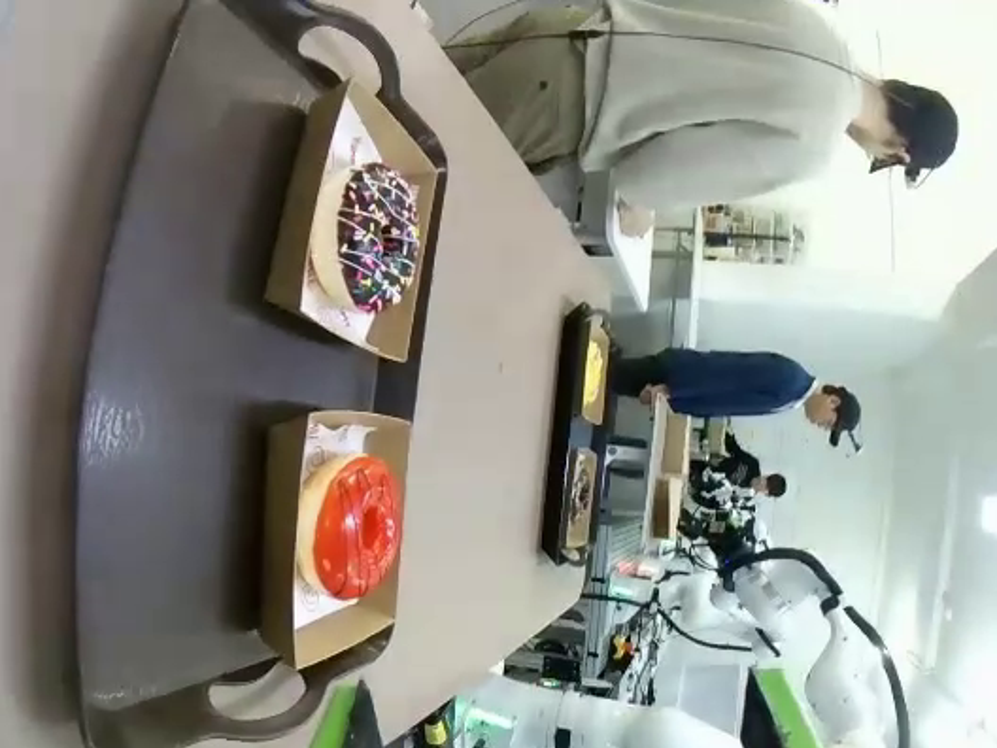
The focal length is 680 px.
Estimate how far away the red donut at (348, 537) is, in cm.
42.3
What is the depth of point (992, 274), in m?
3.269
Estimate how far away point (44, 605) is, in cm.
21.3
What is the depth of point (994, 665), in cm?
296.2
